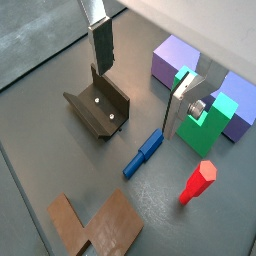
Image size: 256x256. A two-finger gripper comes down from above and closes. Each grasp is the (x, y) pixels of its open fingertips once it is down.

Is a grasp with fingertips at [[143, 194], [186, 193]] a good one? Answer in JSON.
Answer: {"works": false, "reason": "misses"}

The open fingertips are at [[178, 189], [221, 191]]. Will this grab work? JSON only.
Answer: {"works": true}

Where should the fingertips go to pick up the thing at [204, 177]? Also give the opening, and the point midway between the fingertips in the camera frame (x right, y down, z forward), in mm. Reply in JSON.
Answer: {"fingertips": [[186, 165], [211, 199]], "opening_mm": 45, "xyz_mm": [104, 57, 220]}

